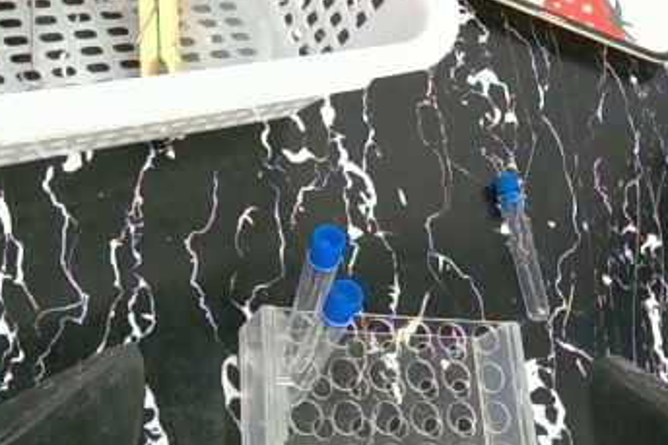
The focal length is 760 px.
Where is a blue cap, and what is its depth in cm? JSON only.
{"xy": [344, 302], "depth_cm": 28.0}
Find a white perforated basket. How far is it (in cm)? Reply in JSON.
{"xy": [340, 2], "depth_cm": 37.2}
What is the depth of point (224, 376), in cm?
33.9
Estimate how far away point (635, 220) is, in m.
0.495
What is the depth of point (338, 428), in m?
0.353
